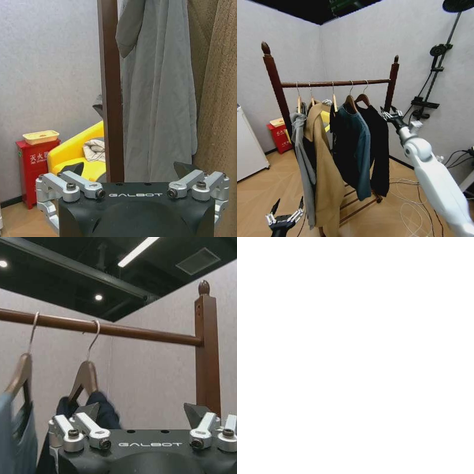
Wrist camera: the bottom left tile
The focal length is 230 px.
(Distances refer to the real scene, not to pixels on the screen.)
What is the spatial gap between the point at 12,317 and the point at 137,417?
5.398 ft

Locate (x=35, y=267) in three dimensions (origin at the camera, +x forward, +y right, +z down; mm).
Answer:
(4975, -1746, -1867)

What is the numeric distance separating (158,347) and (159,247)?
2.46 metres

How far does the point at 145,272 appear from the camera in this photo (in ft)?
14.90

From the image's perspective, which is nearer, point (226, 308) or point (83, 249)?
point (226, 308)

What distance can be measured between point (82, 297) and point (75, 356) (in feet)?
12.40

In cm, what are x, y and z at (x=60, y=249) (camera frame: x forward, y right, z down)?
(433.4, -107.1, -196.4)

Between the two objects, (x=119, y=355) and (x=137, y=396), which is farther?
(x=119, y=355)

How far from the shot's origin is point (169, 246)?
3586mm

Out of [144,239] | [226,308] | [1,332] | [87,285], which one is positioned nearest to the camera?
[226,308]

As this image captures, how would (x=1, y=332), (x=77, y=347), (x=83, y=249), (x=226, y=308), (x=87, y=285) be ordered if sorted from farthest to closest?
(x=87, y=285) → (x=83, y=249) → (x=77, y=347) → (x=1, y=332) → (x=226, y=308)

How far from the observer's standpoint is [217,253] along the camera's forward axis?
353.4 centimetres

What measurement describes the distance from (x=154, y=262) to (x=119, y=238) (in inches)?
29.88

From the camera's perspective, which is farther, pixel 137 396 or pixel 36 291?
pixel 36 291

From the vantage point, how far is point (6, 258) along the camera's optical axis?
4648mm

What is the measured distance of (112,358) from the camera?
8.158 ft

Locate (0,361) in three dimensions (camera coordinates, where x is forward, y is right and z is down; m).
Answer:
(1.933, -0.963, 0.051)

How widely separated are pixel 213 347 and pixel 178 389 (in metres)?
1.15

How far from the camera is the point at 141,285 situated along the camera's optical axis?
491.9 centimetres

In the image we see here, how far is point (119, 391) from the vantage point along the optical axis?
2.24m

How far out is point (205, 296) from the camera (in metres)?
0.51

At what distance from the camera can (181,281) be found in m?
4.74

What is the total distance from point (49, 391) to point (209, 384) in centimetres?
183.5
